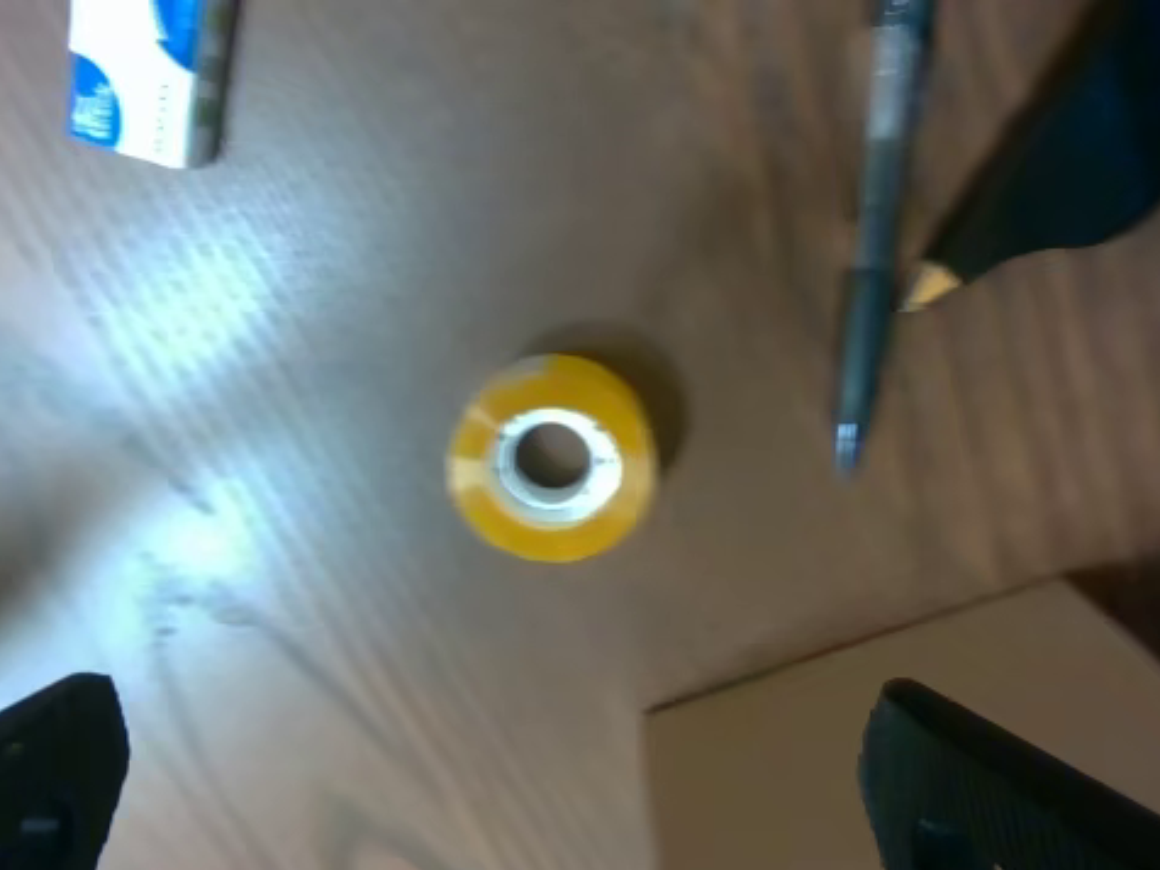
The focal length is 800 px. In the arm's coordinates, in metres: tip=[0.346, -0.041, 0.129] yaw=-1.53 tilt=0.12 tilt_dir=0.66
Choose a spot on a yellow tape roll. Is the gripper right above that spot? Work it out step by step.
Yellow tape roll: pixel (542, 522)
Where the gripper would land: (515, 406)
Offset right in the image ≈ 0.008 m
Offset up in the image ≈ -0.034 m
Image right, in the arm's axes = (cos(yaw), sin(yaw)) = (cos(-1.53), sin(-1.53)) = (0.041, -0.999)
Image up, in the arm's axes = (-sin(yaw), cos(yaw)) = (0.999, 0.041)
Move = offset right * image right + offset up * image up = 0.008 * (0.041, -0.999) + (-0.034) * (0.999, 0.041) = (-0.034, -0.009) m
New position = tip + move = (0.346, -0.041) + (-0.034, -0.009) = (0.312, -0.050) m
Length of the move = sqrt((-0.034)^2 + (-0.009)^2) = 0.035 m
Lined up (within 0.02 m)? 0.035 >= 0.02, so no
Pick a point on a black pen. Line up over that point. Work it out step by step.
Black pen: pixel (895, 110)
Where the gripper would land: (515, 406)
Offset right in the image ≈ 0.087 m
Offset up in the image ≈ 0.075 m
Image right, in the arm's axes = (cos(yaw), sin(yaw)) = (cos(-1.53), sin(-1.53)) = (0.041, -0.999)
Image up, in the arm's axes = (-sin(yaw), cos(yaw)) = (0.999, 0.041)
Move = offset right * image right + offset up * image up = 0.087 * (0.041, -0.999) + 0.075 * (0.999, 0.041) = (0.078, -0.084) m
New position = tip + move = (0.346, -0.041) + (0.078, -0.084) = (0.424, -0.125) m
Length of the move = sqrt(0.078^2 + (-0.084)^2) = 0.115 m
Already lined up (within 0.02 m)? 0.115 >= 0.02, so no
